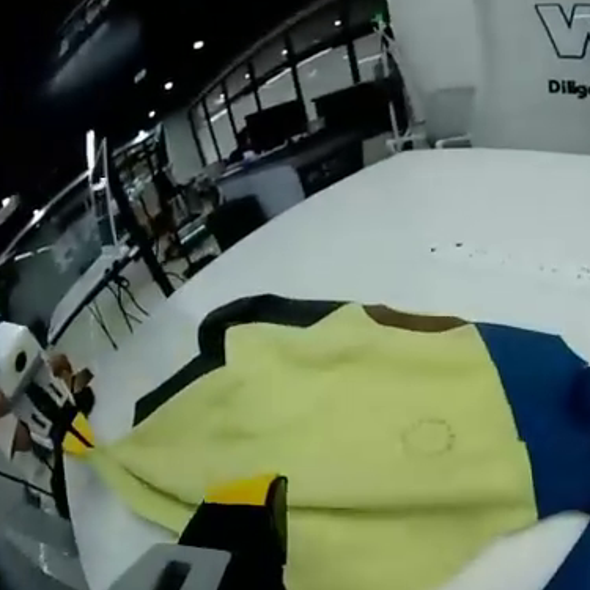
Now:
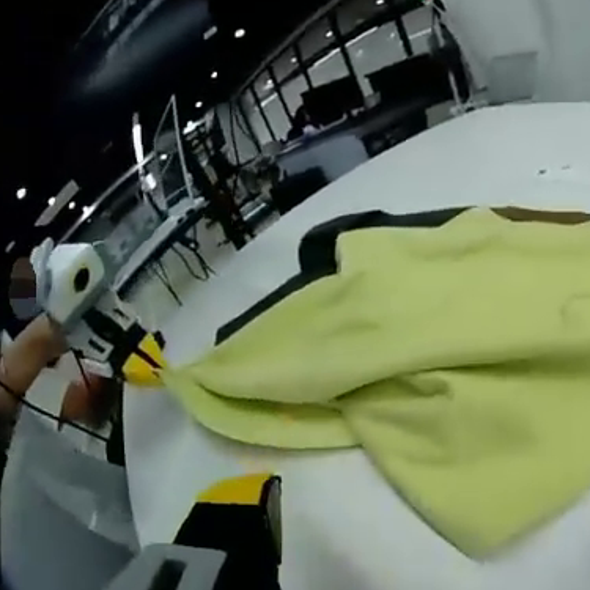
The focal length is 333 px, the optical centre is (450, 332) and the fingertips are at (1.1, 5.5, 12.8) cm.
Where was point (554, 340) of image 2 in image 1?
[377, 489]
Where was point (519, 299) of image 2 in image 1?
[371, 422]
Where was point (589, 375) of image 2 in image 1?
[409, 517]
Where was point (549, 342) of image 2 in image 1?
[373, 491]
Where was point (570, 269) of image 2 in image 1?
[422, 390]
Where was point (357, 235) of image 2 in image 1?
[241, 331]
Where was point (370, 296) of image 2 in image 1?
[247, 403]
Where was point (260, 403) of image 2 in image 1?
[169, 494]
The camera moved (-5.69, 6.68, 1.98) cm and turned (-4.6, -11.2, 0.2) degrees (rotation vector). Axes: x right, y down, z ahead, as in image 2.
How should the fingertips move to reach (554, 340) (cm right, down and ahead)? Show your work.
In image 1: (377, 489)
Lens distortion: too large to triangulate
Depth by eye ≈ 14.3 cm
Right of the camera = (x − centre x) × depth ÷ focal length = (554 − 450) × 14.3 ÷ 333 = 4.5 cm
Down from the camera = (y − centre y) × depth ÷ focal length = (340 − 332) × 14.3 ÷ 333 = 0.3 cm
From the fingertips = (right, down, depth) − fingertips = (4.5, 0.3, 14.3) − (1.1, 5.5, 12.8) = (3.4, -5.2, 1.5) cm
Between the fingers? no
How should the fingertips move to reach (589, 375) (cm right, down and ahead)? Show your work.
In image 1: (409, 517)
Lens distortion: too large to triangulate
Depth by eye ≈ 14.9 cm
Right of the camera ≈ 6.7 cm
Down from the camera ≈ 2.0 cm
From the fingertips = (right, down, depth) − fingertips = (6.7, 2.0, 14.9) − (1.1, 5.5, 12.8) = (5.6, -3.5, 2.1) cm
Between the fingers? no
